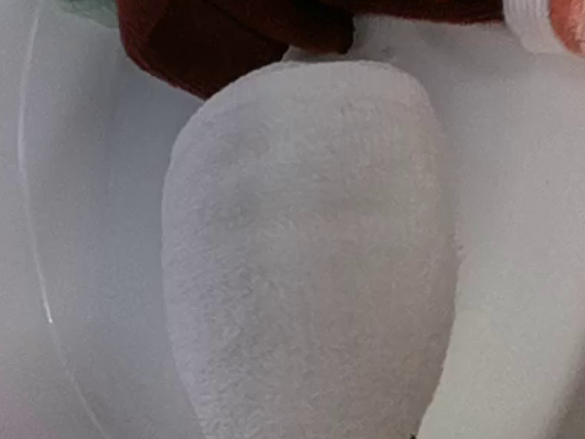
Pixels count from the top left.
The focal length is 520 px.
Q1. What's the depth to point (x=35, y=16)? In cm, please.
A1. It's 17.4 cm away.

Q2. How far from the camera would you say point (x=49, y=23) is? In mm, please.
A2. Close to 179 mm.

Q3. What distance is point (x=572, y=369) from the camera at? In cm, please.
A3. Point (x=572, y=369) sits about 12.3 cm away.

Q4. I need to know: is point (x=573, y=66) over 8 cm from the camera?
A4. yes

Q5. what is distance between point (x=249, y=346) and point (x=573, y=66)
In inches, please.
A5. It comes to 4.4 in.

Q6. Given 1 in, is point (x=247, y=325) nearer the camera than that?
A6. no

